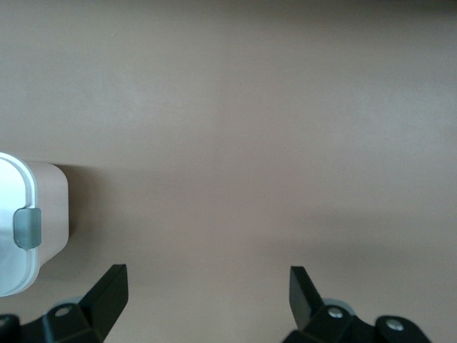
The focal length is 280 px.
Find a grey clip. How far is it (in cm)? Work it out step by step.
Pixel: (27, 227)
Edges: (27, 208), (27, 250)
Apparent size = 250 − 208 = 42 px
True size ≈ 6.6 cm
Depth = focal length × true size / apparent size = 280 × 6.6 / 42 = 44.0 cm
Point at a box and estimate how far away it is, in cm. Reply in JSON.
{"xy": [51, 207], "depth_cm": 49.9}
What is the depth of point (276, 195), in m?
0.58
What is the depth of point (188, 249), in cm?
60.1
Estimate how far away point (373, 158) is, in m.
0.57
